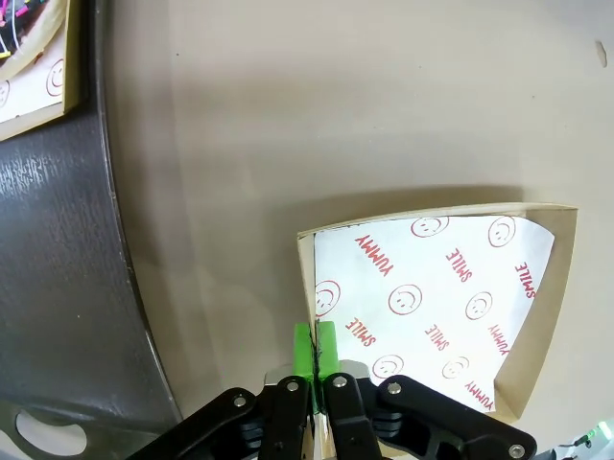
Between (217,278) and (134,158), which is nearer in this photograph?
(134,158)

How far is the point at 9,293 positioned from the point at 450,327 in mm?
260

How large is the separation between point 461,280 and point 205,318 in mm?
129

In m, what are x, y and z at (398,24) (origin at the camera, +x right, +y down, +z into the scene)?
(0.039, -0.090, 0.126)

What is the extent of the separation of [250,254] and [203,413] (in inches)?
3.25

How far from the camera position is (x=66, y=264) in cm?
15.1

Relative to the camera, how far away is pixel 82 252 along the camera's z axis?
14.9 centimetres

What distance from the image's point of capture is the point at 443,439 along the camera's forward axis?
0.252ft

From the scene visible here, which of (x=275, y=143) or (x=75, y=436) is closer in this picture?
(x=275, y=143)

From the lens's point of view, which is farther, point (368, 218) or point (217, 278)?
point (217, 278)

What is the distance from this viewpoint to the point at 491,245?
15.2cm

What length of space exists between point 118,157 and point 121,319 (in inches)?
3.32

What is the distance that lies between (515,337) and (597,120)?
0.14 m

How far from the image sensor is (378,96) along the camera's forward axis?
136mm

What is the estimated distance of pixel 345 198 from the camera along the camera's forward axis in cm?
15.0

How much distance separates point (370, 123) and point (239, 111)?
0.06m

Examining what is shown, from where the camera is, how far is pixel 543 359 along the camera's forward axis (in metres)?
0.15

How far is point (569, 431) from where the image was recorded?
23.3 cm

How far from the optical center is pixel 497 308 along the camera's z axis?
6.53 inches

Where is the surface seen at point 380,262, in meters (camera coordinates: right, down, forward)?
(0.033, 0.012, 0.150)

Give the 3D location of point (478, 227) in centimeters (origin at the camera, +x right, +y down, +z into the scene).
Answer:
(8.0, -0.3, 14.9)
